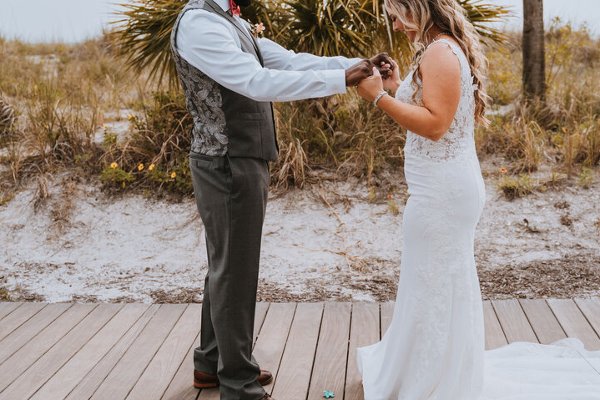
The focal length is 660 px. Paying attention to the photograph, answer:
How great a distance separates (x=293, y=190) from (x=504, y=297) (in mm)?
2422

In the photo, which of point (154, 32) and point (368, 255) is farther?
point (154, 32)

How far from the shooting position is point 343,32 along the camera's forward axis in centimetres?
583

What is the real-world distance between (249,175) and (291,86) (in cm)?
43

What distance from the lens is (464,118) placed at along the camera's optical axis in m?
2.62

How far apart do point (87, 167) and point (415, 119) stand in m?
4.81

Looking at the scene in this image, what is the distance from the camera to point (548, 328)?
11.4 feet

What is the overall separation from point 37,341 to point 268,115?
1978mm

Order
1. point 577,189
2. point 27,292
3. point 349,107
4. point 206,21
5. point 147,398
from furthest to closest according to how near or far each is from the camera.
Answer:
point 349,107 → point 577,189 → point 27,292 → point 147,398 → point 206,21

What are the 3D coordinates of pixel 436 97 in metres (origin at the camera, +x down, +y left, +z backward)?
(-0.40, -0.52, -2.47)

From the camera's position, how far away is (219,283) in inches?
106

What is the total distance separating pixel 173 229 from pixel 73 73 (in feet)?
16.7

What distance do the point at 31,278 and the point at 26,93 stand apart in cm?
387

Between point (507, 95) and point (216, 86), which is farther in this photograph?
point (507, 95)

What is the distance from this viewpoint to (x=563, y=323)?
3.54 meters

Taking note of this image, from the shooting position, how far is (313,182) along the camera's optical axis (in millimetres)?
6171

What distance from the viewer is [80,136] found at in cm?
680

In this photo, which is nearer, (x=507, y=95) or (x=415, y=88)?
(x=415, y=88)

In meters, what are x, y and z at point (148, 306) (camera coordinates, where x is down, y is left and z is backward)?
(0.64, 0.91, -4.12)

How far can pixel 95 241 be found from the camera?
5713 millimetres

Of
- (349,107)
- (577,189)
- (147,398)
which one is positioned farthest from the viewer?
(349,107)

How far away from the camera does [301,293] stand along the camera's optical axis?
457 centimetres

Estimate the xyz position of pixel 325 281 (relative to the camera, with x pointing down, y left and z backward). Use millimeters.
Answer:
(584, -191, -4759)
